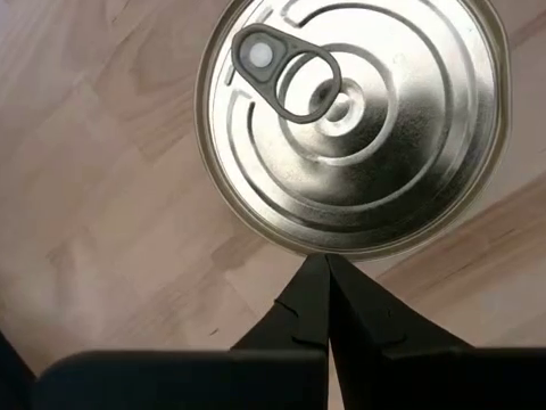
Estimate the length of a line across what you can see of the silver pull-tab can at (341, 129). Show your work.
Actual span: about 12.1 cm
Edge pixels: (197, 129), (509, 129)
Span in pixels = 509 - 197 = 312 px
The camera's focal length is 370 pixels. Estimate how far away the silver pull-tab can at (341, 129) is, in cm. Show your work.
Depth = focal length * actual span / span in pixels = 370 * 12.1 / 312 = 14.3 cm
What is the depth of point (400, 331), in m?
0.061
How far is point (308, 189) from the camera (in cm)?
15.0
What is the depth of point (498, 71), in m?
0.130
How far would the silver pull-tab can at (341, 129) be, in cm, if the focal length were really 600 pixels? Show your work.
Depth = focal length * actual span / span in pixels = 600 * 12.1 / 312 = 23.3 cm
